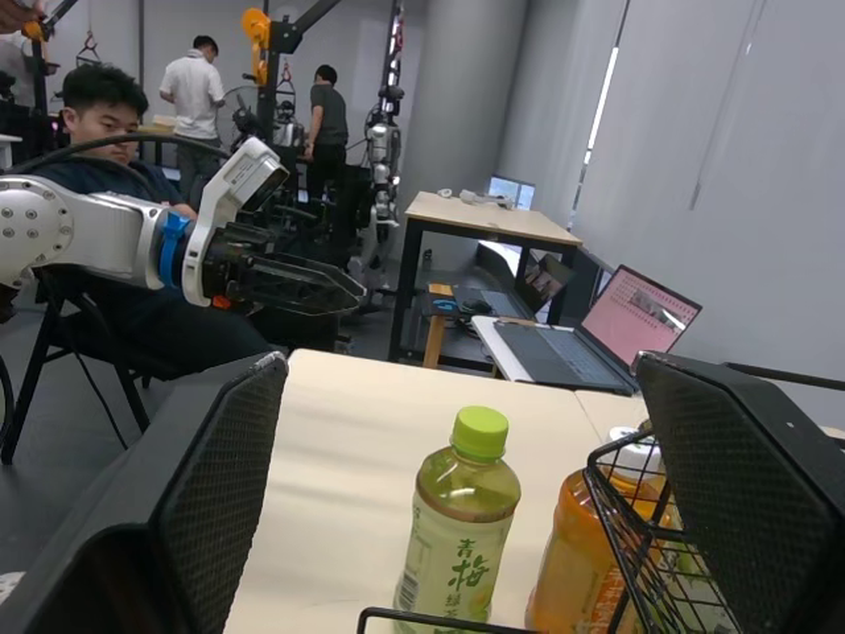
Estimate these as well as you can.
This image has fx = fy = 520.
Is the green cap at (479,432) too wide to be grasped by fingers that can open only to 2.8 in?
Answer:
no
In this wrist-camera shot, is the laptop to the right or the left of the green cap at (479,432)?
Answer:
right
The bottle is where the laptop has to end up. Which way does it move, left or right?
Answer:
left
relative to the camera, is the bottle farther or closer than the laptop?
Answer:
closer
